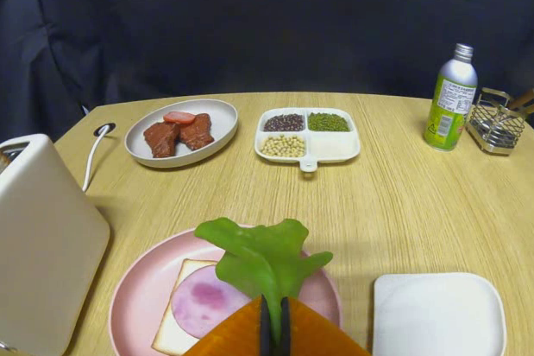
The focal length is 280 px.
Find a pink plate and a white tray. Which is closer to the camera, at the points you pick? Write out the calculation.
Pink plate: at (144, 288), depth ≈ 22.9 cm
White tray: at (332, 147), depth ≈ 39.9 cm
Comparison: 22.9 < 39.9
Closer: pink plate
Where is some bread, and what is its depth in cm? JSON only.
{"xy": [175, 340], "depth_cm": 18.1}
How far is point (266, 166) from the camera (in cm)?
39.7
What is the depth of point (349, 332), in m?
0.205
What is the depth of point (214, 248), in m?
0.271
